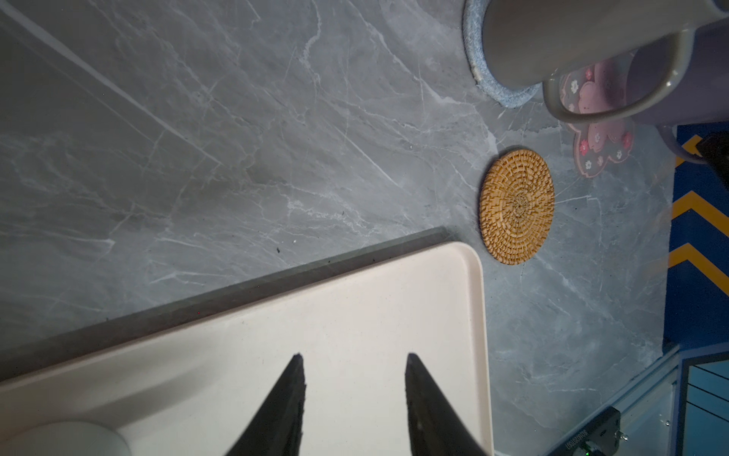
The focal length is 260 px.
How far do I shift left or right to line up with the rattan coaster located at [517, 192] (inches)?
6.4in right

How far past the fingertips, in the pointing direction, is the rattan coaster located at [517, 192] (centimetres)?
17.4cm

